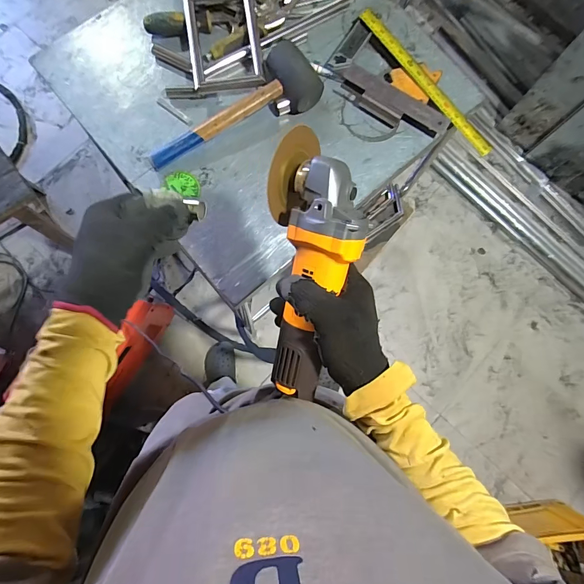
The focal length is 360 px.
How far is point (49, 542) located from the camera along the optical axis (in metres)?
0.29

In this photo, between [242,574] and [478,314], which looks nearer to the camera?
[242,574]

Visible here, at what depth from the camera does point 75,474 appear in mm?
321

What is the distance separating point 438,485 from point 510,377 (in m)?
1.41

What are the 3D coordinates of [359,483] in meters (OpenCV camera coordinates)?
(0.051, 0.144, 0.270)

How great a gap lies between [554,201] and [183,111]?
168.0cm

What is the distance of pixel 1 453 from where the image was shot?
28.8 centimetres

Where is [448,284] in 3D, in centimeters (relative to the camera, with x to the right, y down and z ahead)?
(66.2, -3.0, 152.2)

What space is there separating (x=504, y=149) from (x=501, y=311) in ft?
2.56

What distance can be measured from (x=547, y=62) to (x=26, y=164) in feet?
7.52

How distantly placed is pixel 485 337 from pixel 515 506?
0.69m

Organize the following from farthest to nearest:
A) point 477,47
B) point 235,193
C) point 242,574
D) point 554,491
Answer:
point 477,47, point 554,491, point 235,193, point 242,574

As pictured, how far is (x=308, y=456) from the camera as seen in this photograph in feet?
0.97

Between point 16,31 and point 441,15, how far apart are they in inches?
76.74

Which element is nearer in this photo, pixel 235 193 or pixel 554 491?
pixel 235 193

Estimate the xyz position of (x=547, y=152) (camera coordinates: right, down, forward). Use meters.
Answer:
(1.112, -0.608, 1.563)

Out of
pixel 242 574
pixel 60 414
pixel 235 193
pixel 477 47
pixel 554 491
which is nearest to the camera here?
pixel 242 574

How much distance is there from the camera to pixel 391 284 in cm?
149.9

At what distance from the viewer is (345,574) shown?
190 millimetres

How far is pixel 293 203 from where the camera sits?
37.4 cm

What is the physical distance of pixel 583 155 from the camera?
1.47 m

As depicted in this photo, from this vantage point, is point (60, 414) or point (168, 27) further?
point (168, 27)

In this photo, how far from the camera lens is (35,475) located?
11.52 inches
